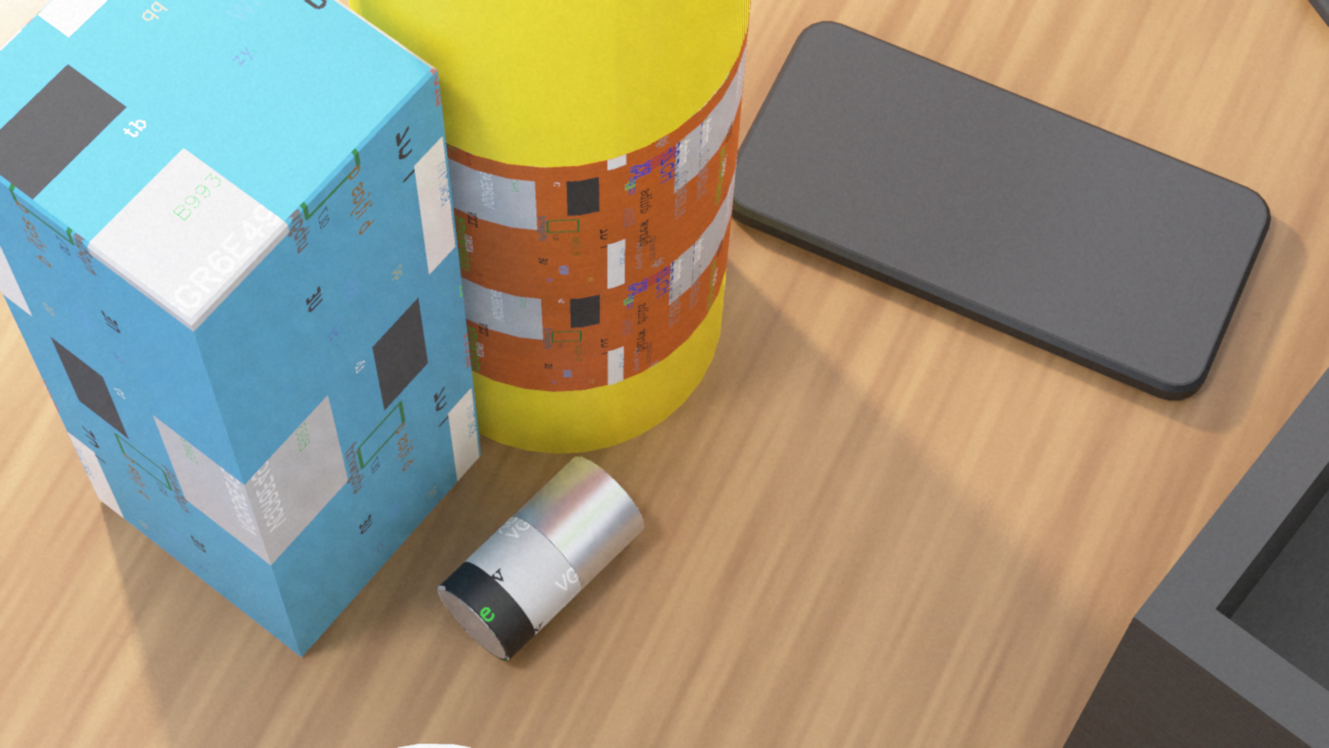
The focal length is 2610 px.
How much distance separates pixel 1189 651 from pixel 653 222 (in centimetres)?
15.2

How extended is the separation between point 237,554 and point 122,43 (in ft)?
0.500

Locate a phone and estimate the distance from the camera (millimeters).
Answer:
(1000, 209), 720 millimeters

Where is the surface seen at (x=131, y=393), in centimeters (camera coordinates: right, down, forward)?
(-11.6, 0.4, 56.9)

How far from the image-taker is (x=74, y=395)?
0.609 meters

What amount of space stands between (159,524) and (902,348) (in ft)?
0.671

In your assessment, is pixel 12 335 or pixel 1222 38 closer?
pixel 12 335

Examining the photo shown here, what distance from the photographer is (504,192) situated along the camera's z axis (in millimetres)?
567

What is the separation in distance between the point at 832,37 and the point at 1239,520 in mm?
234

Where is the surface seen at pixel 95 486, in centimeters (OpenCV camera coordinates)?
(-14.8, 2.9, 67.7)

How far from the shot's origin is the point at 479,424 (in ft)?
2.269

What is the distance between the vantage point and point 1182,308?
0.708 m

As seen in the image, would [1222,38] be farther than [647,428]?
Yes

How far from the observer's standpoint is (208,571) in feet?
2.179

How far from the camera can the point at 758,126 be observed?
2.394 feet

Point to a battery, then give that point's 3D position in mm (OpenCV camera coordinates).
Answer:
[541,557], at (-31, 46, 656)

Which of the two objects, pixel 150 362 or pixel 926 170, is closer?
pixel 150 362

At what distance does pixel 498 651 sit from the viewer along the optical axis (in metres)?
0.661

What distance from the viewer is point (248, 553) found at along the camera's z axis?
61.6 centimetres
